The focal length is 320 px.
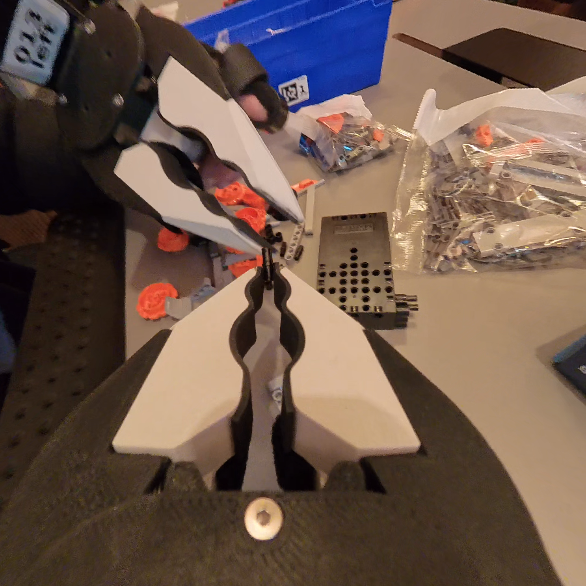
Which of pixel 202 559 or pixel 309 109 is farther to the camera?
pixel 309 109

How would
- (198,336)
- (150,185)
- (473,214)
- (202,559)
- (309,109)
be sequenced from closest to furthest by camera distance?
(202,559) < (198,336) < (150,185) < (473,214) < (309,109)

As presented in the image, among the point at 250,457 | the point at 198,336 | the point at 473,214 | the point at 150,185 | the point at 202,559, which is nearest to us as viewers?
the point at 202,559

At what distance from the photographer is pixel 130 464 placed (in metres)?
0.057

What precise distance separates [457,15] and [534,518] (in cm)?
73.3

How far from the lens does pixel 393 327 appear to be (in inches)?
9.51

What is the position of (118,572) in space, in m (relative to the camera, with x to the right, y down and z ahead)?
(-0.024, 0.038, 0.041)

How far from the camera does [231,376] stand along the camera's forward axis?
77 mm

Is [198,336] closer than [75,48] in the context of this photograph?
Yes

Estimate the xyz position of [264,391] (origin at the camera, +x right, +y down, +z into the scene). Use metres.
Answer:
(-0.023, 0.072, 0.230)

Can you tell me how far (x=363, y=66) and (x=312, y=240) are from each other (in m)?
0.306

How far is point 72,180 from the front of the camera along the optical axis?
0.322 m

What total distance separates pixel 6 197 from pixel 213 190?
0.229 metres

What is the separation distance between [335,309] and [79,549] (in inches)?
3.27

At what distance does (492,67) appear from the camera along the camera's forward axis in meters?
0.452

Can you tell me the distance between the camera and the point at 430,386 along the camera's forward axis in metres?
0.080

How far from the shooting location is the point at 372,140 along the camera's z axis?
36.9 cm

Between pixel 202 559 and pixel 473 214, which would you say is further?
pixel 473 214

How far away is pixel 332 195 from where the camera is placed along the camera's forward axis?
0.351 metres

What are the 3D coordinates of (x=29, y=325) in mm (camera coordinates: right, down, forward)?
(-250, 30, 279)

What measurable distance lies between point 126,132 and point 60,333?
0.653 ft

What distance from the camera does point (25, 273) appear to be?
1.115 ft

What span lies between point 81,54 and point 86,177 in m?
0.190
